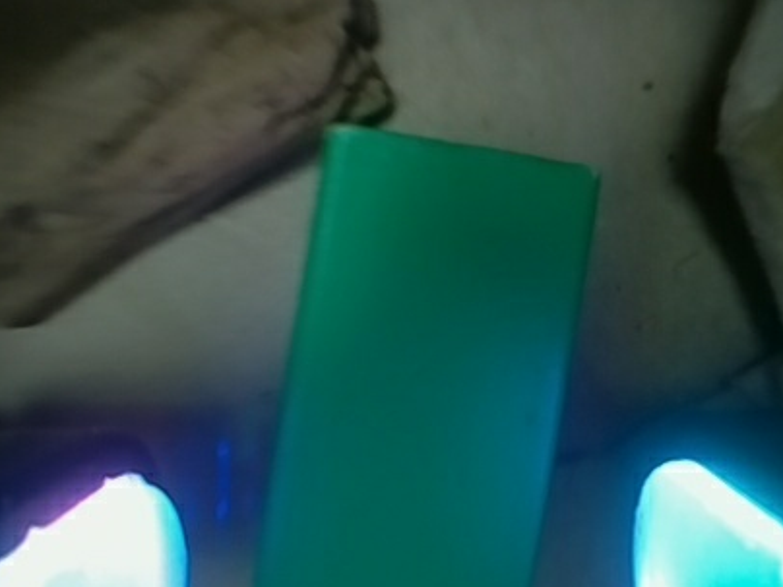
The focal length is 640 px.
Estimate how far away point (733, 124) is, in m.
0.064
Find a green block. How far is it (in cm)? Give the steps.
Location: (427, 417)
Edges: (283, 407), (554, 454)
Span in the image = √((554 - 283)² + (454 - 407)²) = 275 px
Actual span ≈ 2.9 cm
Distance = focal length × actual span / span in the image = 640 × 2.9 / 275 = 6.7 cm
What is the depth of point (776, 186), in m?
0.067
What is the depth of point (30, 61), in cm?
7.0
